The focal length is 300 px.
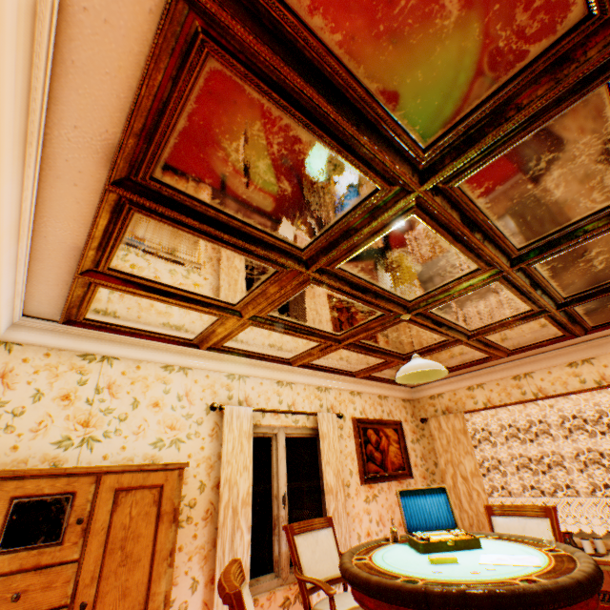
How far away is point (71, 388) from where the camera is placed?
292 centimetres

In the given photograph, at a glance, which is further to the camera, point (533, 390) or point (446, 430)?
point (446, 430)

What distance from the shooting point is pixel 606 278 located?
2.97 m

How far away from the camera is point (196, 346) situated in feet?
12.0

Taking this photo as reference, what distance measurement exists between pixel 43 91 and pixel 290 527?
385 cm

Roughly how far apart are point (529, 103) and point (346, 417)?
4715 mm

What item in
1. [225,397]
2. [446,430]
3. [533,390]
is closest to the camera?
[225,397]

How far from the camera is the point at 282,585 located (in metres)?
3.46

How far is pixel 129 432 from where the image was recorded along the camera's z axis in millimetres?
3080

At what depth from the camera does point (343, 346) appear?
13.0 feet

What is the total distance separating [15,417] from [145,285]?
63.7 inches

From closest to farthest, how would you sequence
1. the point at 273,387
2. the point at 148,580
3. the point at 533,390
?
the point at 148,580, the point at 273,387, the point at 533,390

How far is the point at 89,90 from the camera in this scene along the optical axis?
127cm

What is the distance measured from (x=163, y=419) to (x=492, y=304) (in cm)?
378

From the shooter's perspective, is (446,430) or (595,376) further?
(446,430)

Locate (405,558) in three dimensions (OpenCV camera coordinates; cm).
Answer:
(73, 183, 220)

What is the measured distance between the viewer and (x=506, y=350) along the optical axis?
15.3ft

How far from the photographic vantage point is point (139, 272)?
235 cm

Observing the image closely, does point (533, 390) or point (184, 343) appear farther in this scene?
point (533, 390)

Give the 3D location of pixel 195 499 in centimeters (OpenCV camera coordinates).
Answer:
(-115, 206, 322)

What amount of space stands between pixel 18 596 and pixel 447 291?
12.2 ft

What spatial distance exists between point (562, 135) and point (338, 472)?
444cm

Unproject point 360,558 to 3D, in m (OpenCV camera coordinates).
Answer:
(0.42, 1.93, 2.32)
